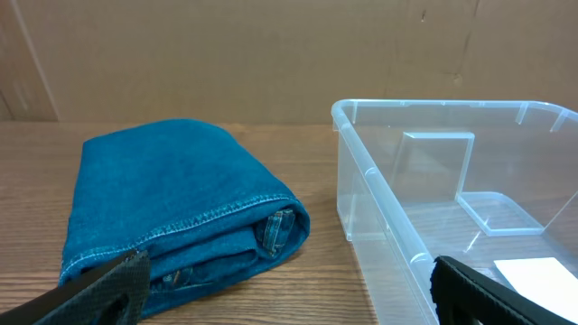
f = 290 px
How far ahead of the fingertips is the blue cloth at (179,198), measured along the gripper's pointing direction?
A) 17.9 cm
B) 26.7 cm
=> A) 17.9 cm
is the blue cloth at (179,198) on the gripper's right side
A) Yes
B) No
=> B) No
